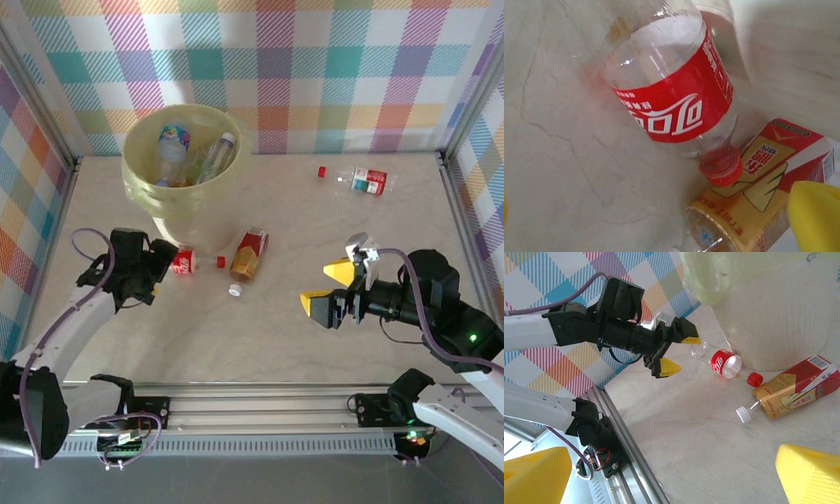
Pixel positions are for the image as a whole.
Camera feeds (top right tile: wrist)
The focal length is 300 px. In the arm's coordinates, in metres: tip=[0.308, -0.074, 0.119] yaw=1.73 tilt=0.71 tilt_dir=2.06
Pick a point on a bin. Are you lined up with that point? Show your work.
Bin: at (803, 13)
Spot straight below the gripper: (533, 115)
Error right in the picture ≈ 0.085 m
Error up in the picture ≈ 0.053 m
Picture right, in the arm's axes = (cos(yaw), sin(yaw)) = (cos(1.73), sin(1.73)) = (-0.159, 0.987)
Picture up, in the arm's axes = (-sin(yaw), cos(yaw)) = (-0.987, -0.159)
Move = error right * picture right + error up * picture up = 0.085 * (-0.159, 0.987) + 0.053 * (-0.987, -0.159) = (-0.066, 0.075) m
New position = tip + move = (0.308, -0.074) + (-0.066, 0.075) = (0.242, 0.001) m
Distance to move = sqrt((-0.066)^2 + 0.075^2) = 0.100 m
Lined up (within 0.02 m)? 0.100 >= 0.02, so no
